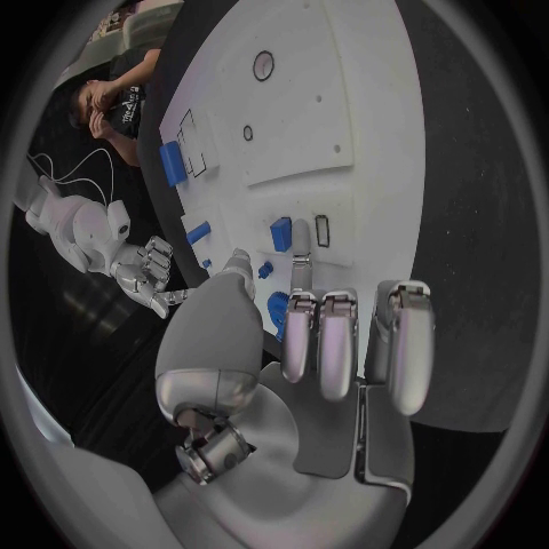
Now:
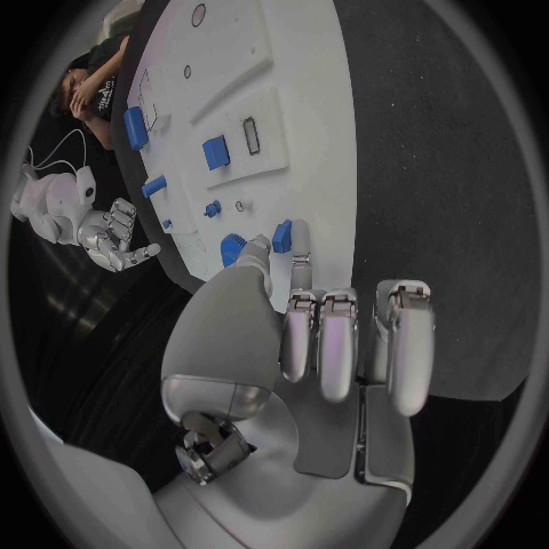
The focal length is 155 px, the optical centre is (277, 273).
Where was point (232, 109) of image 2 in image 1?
[304, 198]
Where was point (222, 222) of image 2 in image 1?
[272, 281]
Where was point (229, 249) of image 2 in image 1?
[276, 306]
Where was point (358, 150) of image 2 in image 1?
[411, 264]
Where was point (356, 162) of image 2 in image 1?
[408, 273]
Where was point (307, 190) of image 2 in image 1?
[364, 283]
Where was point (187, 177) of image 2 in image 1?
[235, 231]
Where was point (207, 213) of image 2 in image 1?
[261, 275]
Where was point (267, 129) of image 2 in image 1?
[339, 231]
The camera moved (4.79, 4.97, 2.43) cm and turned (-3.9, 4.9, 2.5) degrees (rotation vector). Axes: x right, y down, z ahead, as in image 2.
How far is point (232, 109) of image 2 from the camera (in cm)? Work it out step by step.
Same point in image 1: (304, 198)
Lens distortion: too large to triangulate
Depth ≈ 9.9 cm
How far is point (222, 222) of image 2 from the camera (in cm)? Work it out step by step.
Same point in image 1: (272, 281)
Lens distortion: too large to triangulate
Depth ≈ 19.9 cm
